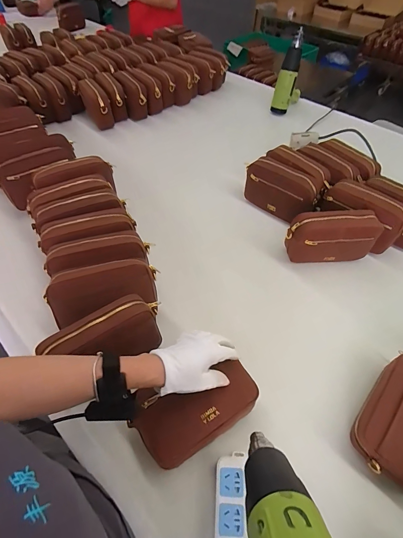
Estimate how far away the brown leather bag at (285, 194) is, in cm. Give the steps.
Opposite edges: (246, 170), (315, 205)
Physical size ≈ 21.0 cm
Size in the image = √((315 − 246)² + (205 − 170)²) = 77 px
Focal length ≈ 290 px
Depth = focal length × physical size / size in the image = 290 × 21.0 / 77 = 79.1 cm
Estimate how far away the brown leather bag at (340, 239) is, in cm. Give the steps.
Opposite edges: (285, 236), (382, 231)
Physical size ≈ 22.5 cm
Size in the image = √((382 − 285)² + (236 − 231)²) = 97 px
Depth = focal length × physical size / size in the image = 290 × 22.5 / 97 = 67.3 cm
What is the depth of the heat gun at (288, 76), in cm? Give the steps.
Opposite edges: (301, 26), (281, 115)
Physical size ≈ 36.0 cm
Size in the image = √((301 − 281)² + (115 − 26)²) = 91 px
Depth = focal length × physical size / size in the image = 290 × 36.0 / 91 = 114.7 cm
